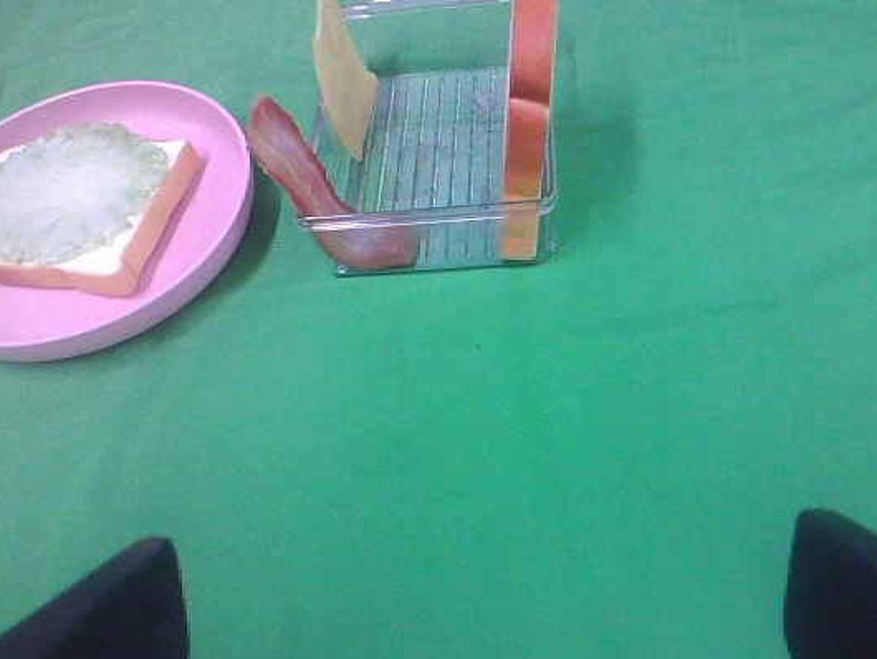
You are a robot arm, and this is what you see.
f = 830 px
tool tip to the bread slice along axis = 0.327 m.
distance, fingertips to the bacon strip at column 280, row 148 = 0.324 m.
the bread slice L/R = Left.
